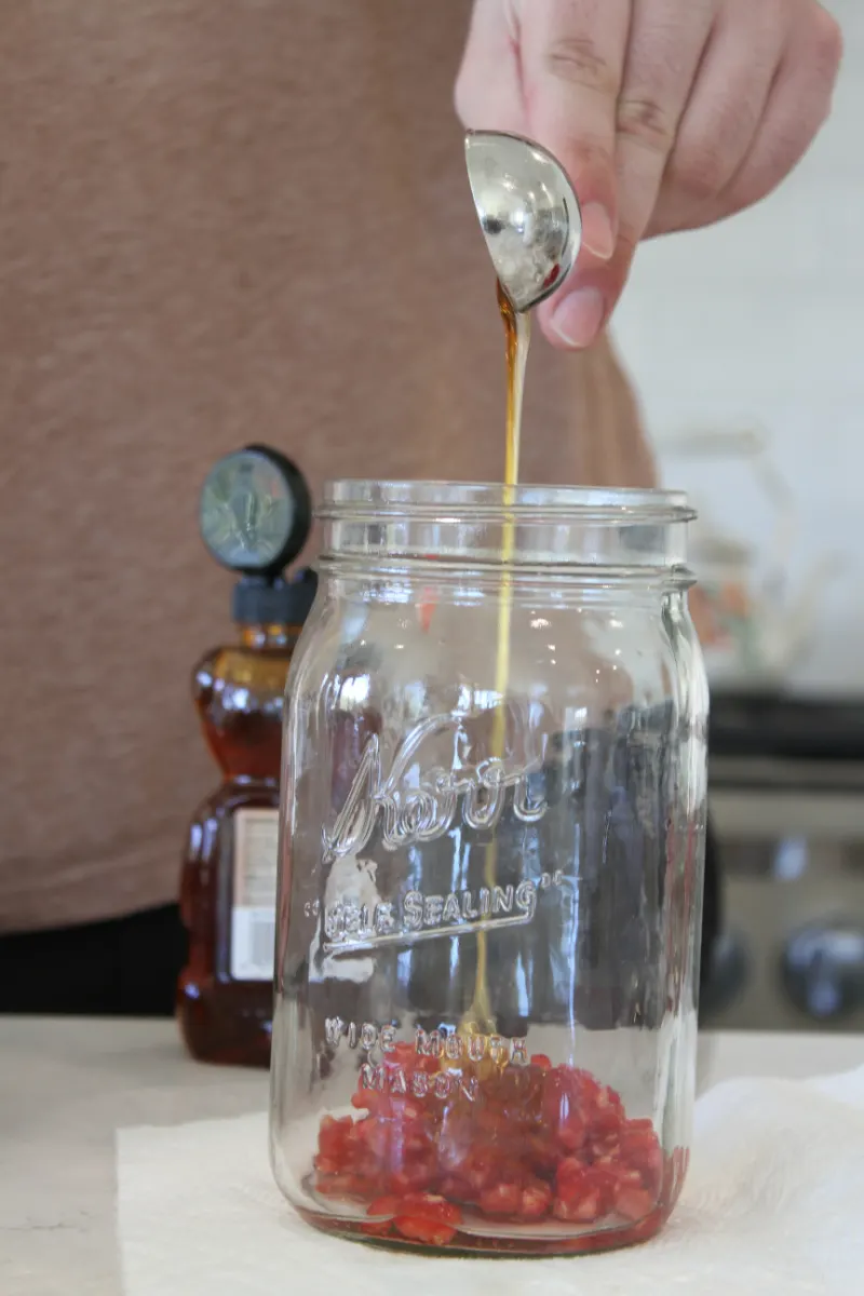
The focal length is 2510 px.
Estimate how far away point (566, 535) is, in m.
0.561
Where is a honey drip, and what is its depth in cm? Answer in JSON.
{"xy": [504, 604], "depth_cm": 56.9}
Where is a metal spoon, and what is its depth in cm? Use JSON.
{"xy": [524, 214], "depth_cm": 58.1}
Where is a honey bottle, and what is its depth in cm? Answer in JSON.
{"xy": [245, 757], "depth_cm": 72.9}
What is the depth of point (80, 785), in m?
0.821
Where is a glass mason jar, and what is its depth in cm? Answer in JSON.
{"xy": [488, 871], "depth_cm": 57.1}
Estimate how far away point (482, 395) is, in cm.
88.7
